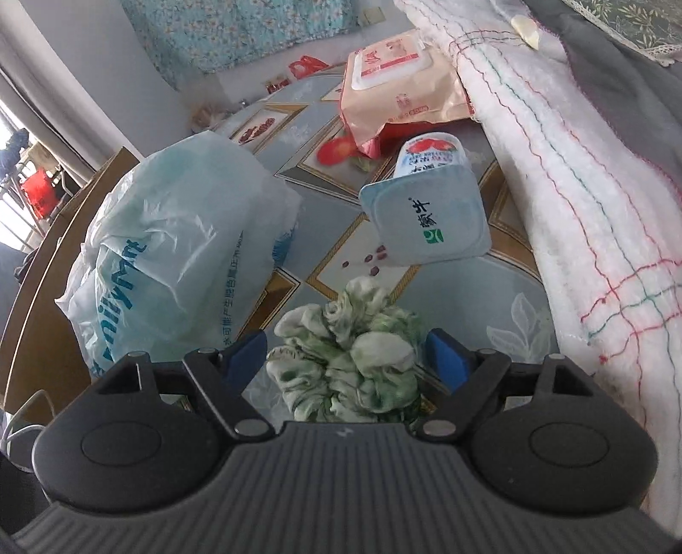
Please determine how far apart the surface at x=471, y=51 and the surface at x=163, y=203 are.
26.3 cm.
Relative to the camera, is the surface at x=463, y=378 nearer than the surface at x=316, y=82? Return a boolean.
True
i need the depth for the surface at x=471, y=51
20.2 cm.
What is the range offset of the surface at x=71, y=228 behind the surface at x=423, y=306?
8.8 cm.
How far is the surface at x=316, y=82 to the surface at x=463, y=378?
51.5 cm.
